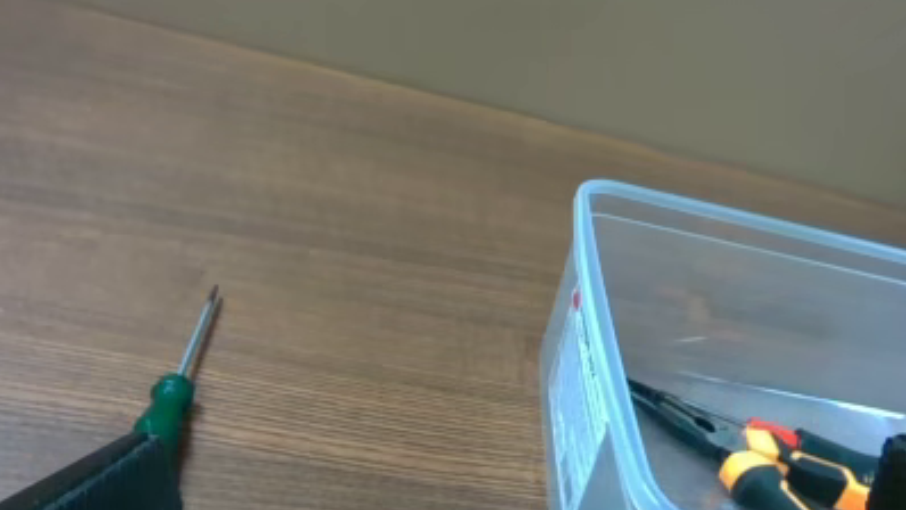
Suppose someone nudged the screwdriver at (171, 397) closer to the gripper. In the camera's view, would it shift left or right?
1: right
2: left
1
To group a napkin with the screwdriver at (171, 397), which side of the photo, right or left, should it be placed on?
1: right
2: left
2
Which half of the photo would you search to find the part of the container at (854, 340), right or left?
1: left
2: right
2
